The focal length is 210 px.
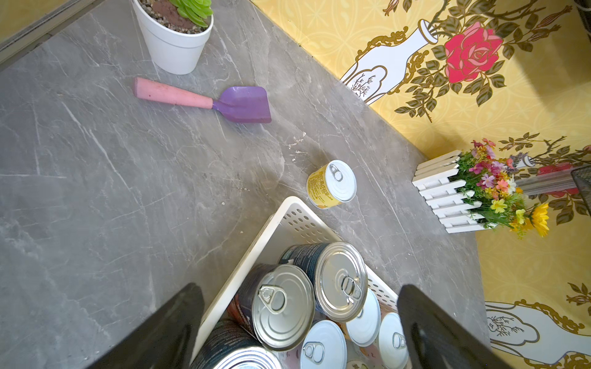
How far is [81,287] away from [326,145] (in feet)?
1.407

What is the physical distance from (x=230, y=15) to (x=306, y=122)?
0.261 meters

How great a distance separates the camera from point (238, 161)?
1.143 ft

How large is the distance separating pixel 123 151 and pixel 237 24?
0.333 metres

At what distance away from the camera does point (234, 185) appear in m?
0.333

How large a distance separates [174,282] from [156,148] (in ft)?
0.561

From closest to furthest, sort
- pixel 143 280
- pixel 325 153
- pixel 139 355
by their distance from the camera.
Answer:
pixel 139 355
pixel 143 280
pixel 325 153

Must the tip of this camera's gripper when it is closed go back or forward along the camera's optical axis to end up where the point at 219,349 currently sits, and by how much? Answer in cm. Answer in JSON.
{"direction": "forward", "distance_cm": 9.3}

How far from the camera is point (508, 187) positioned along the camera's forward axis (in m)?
0.487

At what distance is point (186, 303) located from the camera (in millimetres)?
88

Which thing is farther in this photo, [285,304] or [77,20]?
[77,20]

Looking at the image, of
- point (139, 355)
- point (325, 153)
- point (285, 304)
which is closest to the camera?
point (139, 355)

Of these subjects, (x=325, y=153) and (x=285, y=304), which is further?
(x=325, y=153)

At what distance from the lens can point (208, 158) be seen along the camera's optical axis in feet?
1.064

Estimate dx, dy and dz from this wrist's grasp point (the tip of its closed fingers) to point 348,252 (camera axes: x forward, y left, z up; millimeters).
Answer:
(178, -68, -41)

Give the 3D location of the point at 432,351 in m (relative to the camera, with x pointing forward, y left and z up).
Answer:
(0.076, -0.050, -0.060)

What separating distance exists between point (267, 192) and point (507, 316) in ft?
2.799

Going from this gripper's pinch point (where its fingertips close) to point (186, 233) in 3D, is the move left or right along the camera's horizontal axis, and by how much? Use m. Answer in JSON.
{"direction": "left", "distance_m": 0.151}

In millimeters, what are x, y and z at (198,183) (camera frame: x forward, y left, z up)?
(306, 146, -7)

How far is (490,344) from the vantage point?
1.973 feet

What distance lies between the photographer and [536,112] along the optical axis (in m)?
0.533

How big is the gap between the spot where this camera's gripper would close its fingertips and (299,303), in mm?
149

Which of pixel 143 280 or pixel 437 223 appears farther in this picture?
pixel 437 223

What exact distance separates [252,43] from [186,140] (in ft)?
0.851

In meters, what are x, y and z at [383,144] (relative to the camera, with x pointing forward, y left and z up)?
(0.597, -0.250, 0.094)

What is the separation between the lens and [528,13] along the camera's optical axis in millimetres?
394

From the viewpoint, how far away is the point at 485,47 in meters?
0.452
